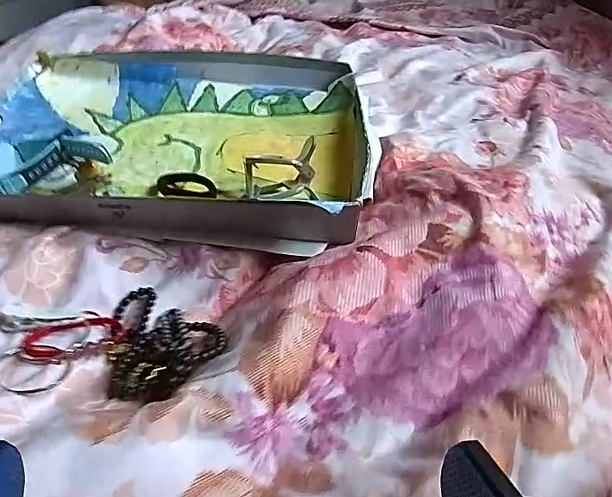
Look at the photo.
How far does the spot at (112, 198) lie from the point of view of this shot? 12.1in
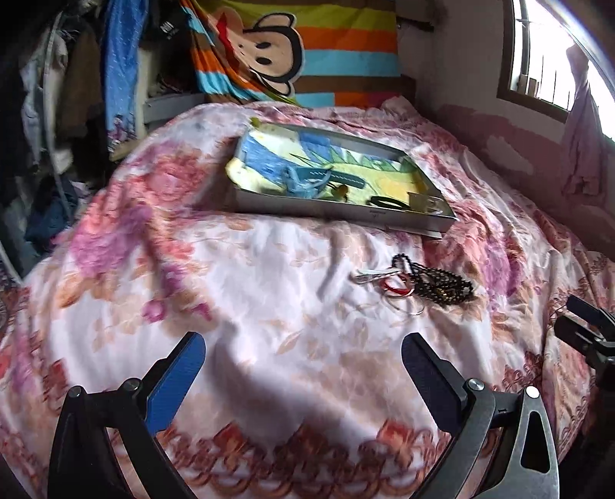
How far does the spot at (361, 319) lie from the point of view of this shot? 7.7in
